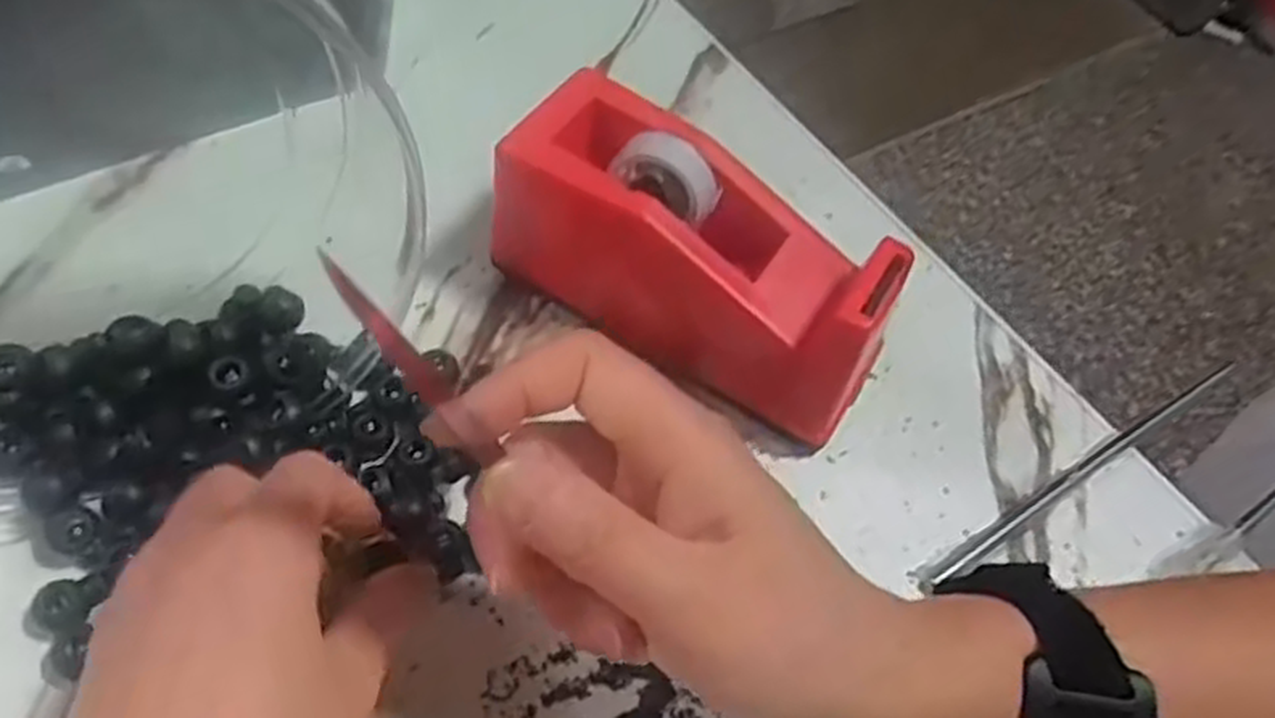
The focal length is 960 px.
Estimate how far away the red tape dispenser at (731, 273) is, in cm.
35.8
